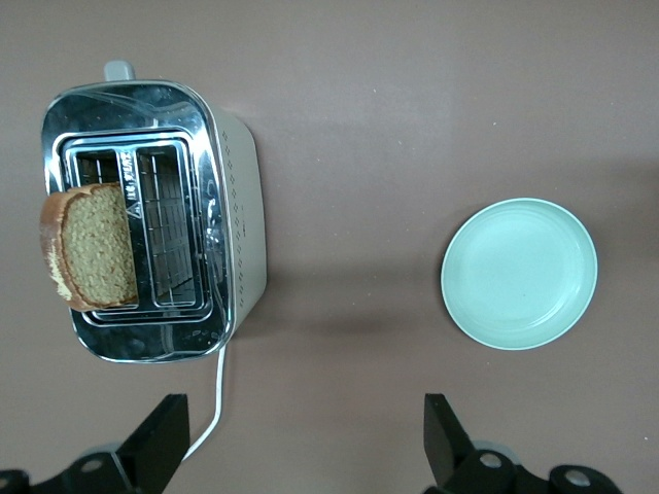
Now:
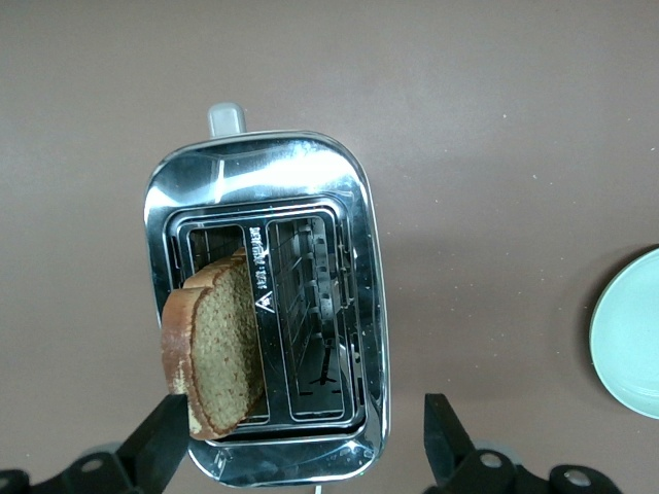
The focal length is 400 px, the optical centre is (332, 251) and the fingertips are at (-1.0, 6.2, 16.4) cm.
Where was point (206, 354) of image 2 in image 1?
[78, 241]
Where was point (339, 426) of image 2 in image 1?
[191, 312]
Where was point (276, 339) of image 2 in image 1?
[142, 240]
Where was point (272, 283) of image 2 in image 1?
[139, 196]
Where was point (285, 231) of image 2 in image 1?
[164, 165]
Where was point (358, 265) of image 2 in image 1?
[203, 182]
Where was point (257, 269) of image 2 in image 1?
[128, 184]
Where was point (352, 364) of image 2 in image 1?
[202, 264]
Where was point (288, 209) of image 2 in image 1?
[152, 139]
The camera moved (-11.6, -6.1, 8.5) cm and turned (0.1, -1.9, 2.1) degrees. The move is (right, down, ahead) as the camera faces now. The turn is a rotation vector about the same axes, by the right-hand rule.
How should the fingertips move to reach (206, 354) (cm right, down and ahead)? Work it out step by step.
Match in image 1: (78, 241)
Lens distortion: small
Without the rotation = (78, 241) rotated by (-0.1, 1.9, -2.1) degrees = (96, 251)
Parallax in x = 96 − 206 = -110 px
Pixels from centre = 96 − 332 = -236 px
Depth = (focal length × move right − pixels from centre × move ahead) ÷ parallax = (400 × (-11.6) − (-236) × 8.5) ÷ (-110) = (-4640 − (-2006)) ÷ (-110) = -2634 ÷ (-110) = 23.9 cm
Right of the camera = (x − centre x) × depth ÷ focal length = (206 − 332) × 23.9 ÷ 400 = -7.5 cm
Down from the camera = (y − centre y) × depth ÷ focal length = (354 − 251) × 23.9 ÷ 400 = 6.2 cm
From the fingertips = (right, down, depth) − fingertips = (-7.5, 6.2, 23.9) − (-1.0, 6.2, 16.4) = (-6.5, 0.0, 7.5) cm
Between the fingers? no
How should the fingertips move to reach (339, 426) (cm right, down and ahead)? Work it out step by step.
Match in image 1: (191, 312)
Lens distortion: small
Without the rotation = (191, 312) rotated by (-0.1, 1.9, -2.1) degrees = (208, 317)
Parallax in x = 208 − 339 = -131 px
Pixels from centre = 208 − 332 = -124 px
Depth = (focal length × move right − pixels from centre × move ahead) ÷ parallax = (400 × (-11.6) − (-124) × 8.5) ÷ (-131) = (-4640 − (-1054)) ÷ (-131) = -3586 ÷ (-131) = 27.4 cm
Right of the camera = (x − centre x) × depth ÷ focal length = (339 − 332) × 27.4 ÷ 400 = 0.5 cm
Down from the camera = (y − centre y) × depth ÷ focal length = (426 − 251) × 27.4 ÷ 400 = 12.0 cm
From the fingertips = (right, down, depth) − fingertips = (0.5, 12.0, 27.4) − (-1.0, 6.2, 16.4) = (1.5, 5.8, 11.0) cm
Between the fingers? no
